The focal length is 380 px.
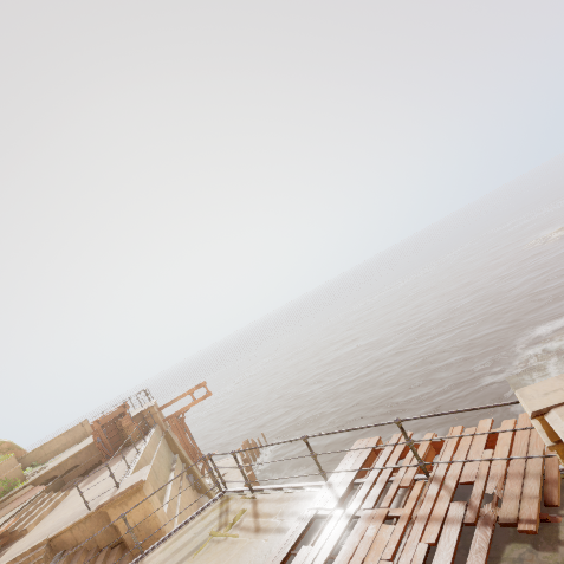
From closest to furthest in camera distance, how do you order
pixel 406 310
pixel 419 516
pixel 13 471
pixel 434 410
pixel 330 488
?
pixel 419 516 → pixel 330 488 → pixel 13 471 → pixel 434 410 → pixel 406 310

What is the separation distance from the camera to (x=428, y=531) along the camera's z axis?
4528 mm

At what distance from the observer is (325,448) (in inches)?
1105

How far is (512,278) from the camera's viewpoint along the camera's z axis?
47622 millimetres

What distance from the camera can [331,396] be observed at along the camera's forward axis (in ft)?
130

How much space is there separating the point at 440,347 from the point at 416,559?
35.5 m

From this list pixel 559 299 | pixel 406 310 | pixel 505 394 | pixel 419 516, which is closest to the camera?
pixel 419 516

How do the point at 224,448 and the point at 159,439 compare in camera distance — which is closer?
the point at 159,439

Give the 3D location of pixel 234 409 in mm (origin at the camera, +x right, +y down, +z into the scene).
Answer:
(-7509, 20228, 58680)

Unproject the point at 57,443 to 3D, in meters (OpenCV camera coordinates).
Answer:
(-14.24, 10.33, 23.32)

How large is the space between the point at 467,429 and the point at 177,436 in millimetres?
20976

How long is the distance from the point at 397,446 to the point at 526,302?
36382 millimetres

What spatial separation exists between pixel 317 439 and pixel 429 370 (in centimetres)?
1114

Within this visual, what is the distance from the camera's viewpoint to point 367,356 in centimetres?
4782

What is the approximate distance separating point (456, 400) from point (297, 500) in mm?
21460

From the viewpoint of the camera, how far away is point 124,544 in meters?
11.5

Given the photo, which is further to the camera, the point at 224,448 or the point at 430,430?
the point at 224,448

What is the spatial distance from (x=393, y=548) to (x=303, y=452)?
27.0 metres

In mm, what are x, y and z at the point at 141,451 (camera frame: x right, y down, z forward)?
(-6161, 7433, 16179)

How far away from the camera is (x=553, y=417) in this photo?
364 centimetres

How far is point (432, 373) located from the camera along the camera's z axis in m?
31.6

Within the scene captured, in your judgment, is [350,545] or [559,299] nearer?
[350,545]

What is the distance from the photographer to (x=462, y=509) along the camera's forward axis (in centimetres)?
461
